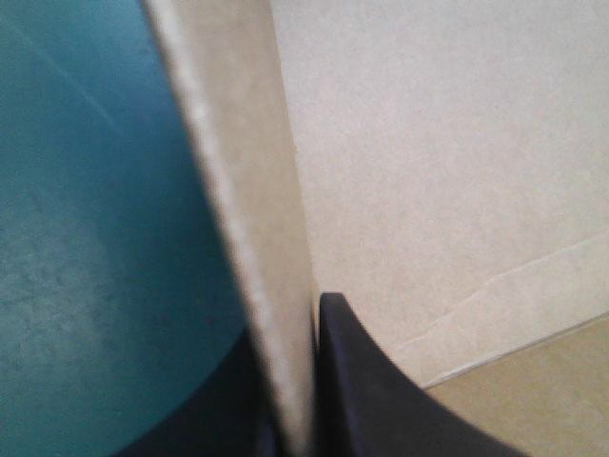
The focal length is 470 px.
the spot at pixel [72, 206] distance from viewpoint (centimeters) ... 18
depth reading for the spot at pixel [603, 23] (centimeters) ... 19
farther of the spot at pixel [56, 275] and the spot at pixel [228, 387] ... spot at pixel [56, 275]
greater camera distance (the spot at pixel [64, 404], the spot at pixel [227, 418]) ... spot at pixel [64, 404]
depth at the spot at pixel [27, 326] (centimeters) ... 18
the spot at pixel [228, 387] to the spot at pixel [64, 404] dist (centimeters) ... 15
